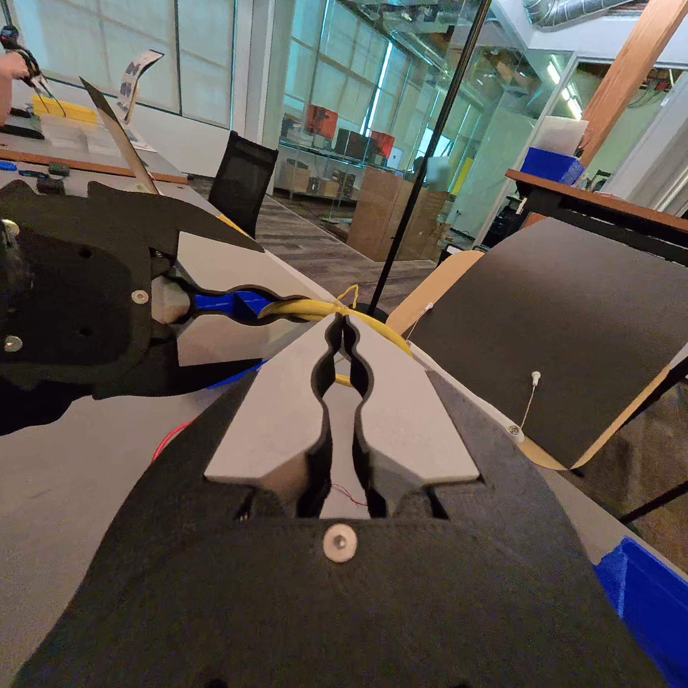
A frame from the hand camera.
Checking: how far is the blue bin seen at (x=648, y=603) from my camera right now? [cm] roughly 37.4 cm
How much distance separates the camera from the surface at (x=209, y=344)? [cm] roughly 14.3 cm
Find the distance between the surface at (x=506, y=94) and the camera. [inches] roughly 151.3 in
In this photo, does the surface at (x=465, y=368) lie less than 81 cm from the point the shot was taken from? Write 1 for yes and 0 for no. 1
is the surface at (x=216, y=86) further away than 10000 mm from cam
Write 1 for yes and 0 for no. 0
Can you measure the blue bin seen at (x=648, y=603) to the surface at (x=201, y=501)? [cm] roughly 60.9 cm
